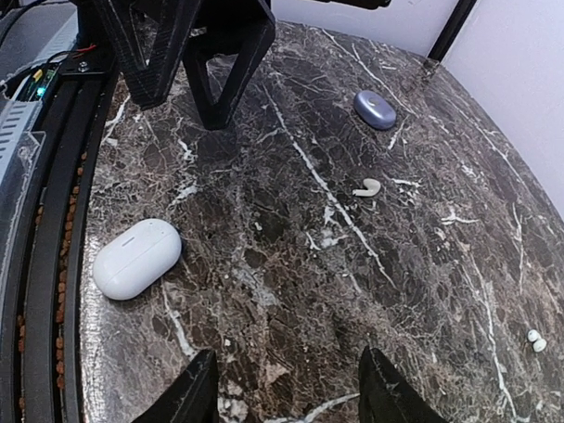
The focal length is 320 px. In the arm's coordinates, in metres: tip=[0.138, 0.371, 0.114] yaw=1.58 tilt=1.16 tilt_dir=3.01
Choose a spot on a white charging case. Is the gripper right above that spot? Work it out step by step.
White charging case: at (139, 256)
Spot straight below the gripper: (238, 392)
Offset right in the image ≈ -0.072 m
Offset up in the image ≈ 0.072 m
Image right, in the arm's axes = (cos(yaw), sin(yaw)) = (cos(1.58), sin(1.58)) = (-0.009, 1.000)
Image up, in the arm's axes = (-sin(yaw), cos(yaw)) = (-1.000, -0.009)
Move = offset right · image right + offset up · image up = -0.072 · (-0.009, 1.000) + 0.072 · (-1.000, -0.009) = (-0.071, -0.073) m
New position = tip + move = (0.138, 0.371) + (-0.071, -0.073) = (0.067, 0.298) m
Length of the move = √((-0.071)² + (-0.073)²) = 0.102 m
Lined up (within 0.02 m)? 0.102 ≥ 0.02, so no
